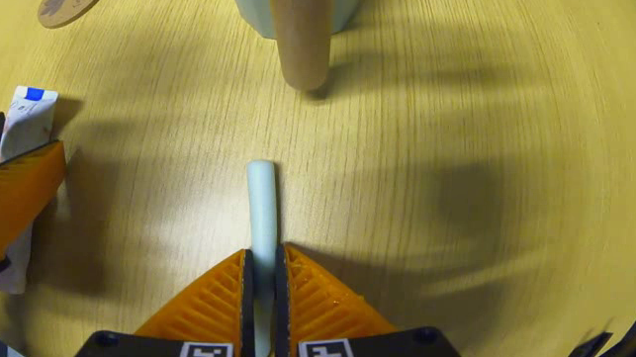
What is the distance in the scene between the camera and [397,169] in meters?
0.165

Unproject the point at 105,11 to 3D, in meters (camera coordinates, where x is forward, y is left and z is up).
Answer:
(0.174, 0.164, 0.144)

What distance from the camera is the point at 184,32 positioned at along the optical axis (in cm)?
17.2

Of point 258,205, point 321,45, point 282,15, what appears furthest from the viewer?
point 258,205

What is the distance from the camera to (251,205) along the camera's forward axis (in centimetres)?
15.2

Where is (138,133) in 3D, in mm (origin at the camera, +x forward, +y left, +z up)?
(163, 104, 27)

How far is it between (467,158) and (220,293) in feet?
0.476

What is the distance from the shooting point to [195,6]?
0.575 feet

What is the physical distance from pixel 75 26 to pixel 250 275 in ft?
0.817

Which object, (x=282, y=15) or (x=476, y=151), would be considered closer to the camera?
(x=282, y=15)

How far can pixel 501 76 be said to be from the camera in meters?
0.173

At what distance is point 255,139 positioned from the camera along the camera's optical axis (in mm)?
165

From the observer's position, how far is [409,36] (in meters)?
0.175

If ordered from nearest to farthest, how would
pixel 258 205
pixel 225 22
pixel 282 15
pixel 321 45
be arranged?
1. pixel 282 15
2. pixel 321 45
3. pixel 258 205
4. pixel 225 22

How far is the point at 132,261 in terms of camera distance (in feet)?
0.507

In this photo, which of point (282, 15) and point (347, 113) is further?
point (347, 113)

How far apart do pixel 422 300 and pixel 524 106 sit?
0.475 feet

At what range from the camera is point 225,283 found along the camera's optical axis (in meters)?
0.120

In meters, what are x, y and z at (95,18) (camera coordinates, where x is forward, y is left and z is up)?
(0.173, 0.172, 0.137)

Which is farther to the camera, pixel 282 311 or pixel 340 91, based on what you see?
pixel 340 91

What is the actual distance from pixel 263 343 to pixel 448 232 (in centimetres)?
11.4

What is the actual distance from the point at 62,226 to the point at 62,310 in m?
0.070

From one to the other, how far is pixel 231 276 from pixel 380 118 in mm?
116
